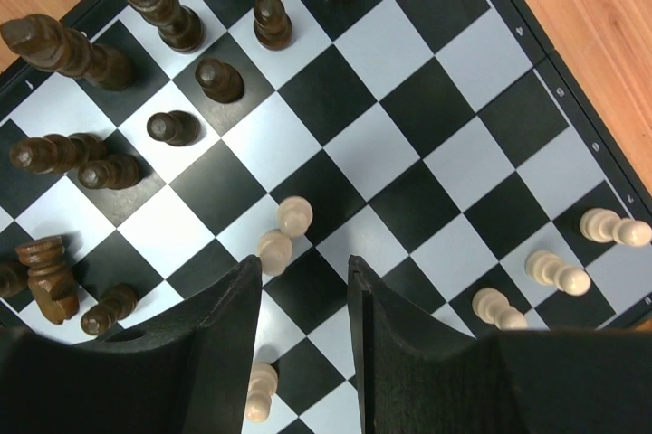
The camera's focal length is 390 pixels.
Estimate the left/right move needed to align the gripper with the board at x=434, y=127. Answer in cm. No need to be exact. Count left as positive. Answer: -6
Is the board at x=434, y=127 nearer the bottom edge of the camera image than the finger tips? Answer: no
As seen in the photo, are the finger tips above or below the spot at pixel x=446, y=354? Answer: above
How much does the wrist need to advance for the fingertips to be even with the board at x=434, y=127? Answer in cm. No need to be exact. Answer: 6
